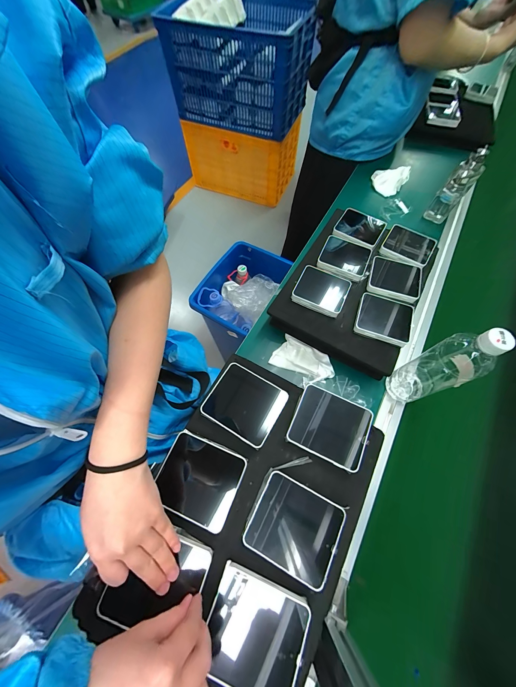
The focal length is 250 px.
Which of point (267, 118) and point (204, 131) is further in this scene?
point (204, 131)

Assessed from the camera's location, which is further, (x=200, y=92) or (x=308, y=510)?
(x=200, y=92)

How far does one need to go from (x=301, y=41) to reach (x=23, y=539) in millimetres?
2259

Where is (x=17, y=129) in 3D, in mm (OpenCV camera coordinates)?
(-122, -109, 128)

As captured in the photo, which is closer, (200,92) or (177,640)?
(177,640)

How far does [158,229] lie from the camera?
23.0 centimetres

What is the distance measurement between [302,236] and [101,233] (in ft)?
4.342

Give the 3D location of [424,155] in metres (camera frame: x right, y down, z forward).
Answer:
(0.554, -0.628, 0.843)

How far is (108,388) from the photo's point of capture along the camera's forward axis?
240 mm

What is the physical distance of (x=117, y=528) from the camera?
22.5 centimetres

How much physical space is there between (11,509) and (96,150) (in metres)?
0.251

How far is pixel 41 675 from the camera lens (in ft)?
0.553

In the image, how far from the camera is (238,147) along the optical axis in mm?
1620

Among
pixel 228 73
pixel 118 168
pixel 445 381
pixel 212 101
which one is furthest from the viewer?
pixel 212 101

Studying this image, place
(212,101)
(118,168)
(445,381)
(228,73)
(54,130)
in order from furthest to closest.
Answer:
(212,101)
(228,73)
(445,381)
(118,168)
(54,130)

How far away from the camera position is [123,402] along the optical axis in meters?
0.239

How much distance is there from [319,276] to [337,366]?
0.622ft

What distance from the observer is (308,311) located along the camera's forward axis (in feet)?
1.636

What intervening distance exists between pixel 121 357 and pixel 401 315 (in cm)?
46.5

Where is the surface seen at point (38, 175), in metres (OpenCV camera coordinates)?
(-0.122, -0.094, 0.141)

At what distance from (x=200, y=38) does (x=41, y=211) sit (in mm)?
1850

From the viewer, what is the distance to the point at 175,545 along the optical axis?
0.273m

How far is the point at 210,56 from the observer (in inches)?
51.59
